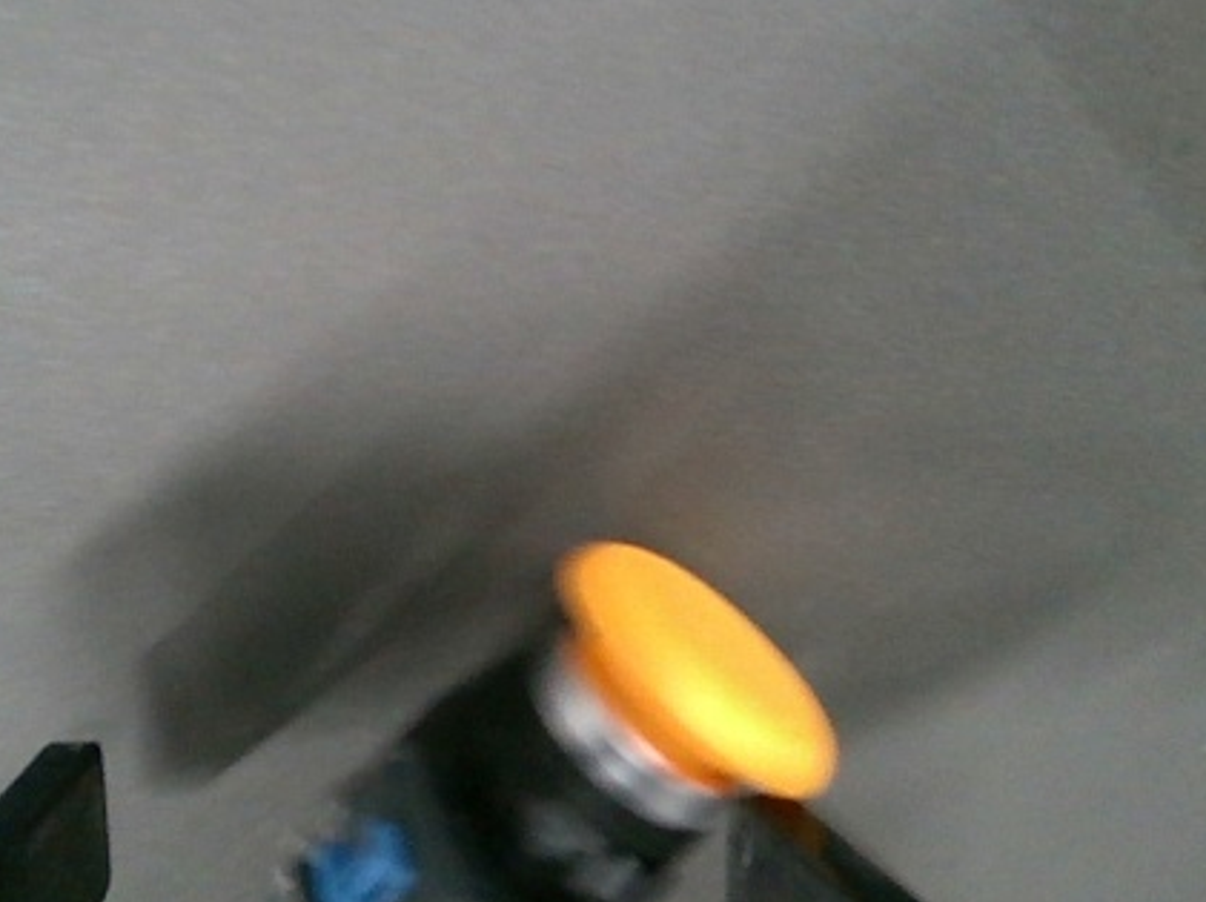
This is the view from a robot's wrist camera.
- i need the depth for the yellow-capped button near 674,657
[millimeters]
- 122 mm
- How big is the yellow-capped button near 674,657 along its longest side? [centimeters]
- 3.8 cm
